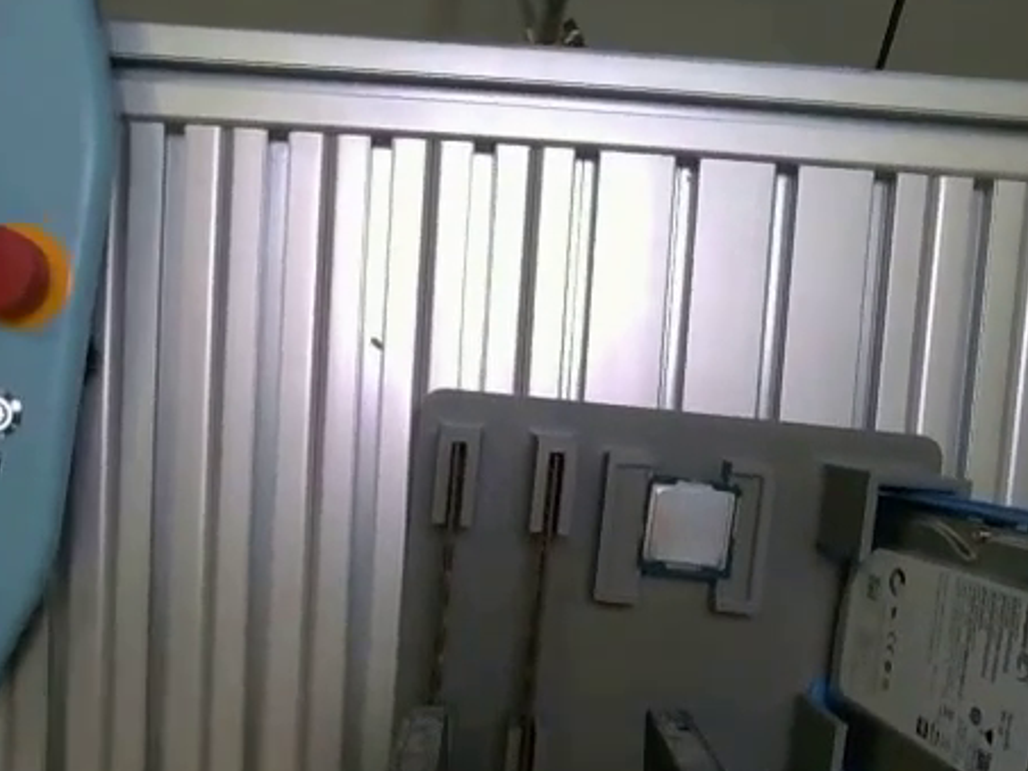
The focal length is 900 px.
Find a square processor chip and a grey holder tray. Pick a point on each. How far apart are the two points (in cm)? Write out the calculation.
Square processor chip: pixel (685, 524), depth ≈ 34.1 cm
Grey holder tray: pixel (753, 444), depth ≈ 35.0 cm
Gap across the image ≈ 4.2 cm
Depth gap = 35.0 - 34.1 = 0.9 cm
Distance = sqrt(gap across the image^2 + depth gap^2) = sqrt(4.2^2 + 0.9^2) = 4.3 cm
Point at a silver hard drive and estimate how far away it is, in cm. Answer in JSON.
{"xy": [981, 660], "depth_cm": 26.3}
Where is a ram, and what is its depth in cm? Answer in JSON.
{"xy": [537, 626], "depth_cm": 35.1}
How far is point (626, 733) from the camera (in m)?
0.358
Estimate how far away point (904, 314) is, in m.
0.356
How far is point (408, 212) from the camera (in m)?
0.349
